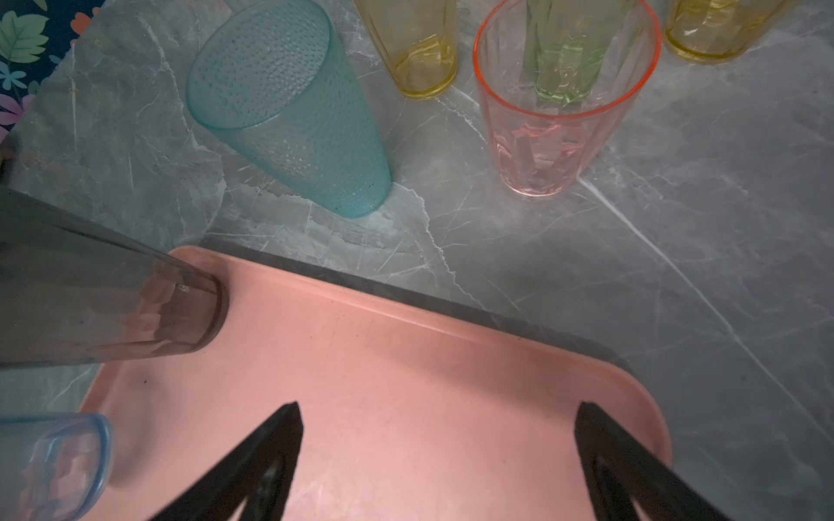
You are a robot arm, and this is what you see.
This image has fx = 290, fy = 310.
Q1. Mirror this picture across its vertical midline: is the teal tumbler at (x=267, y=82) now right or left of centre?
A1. right

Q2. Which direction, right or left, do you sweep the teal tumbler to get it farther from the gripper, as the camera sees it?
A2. left

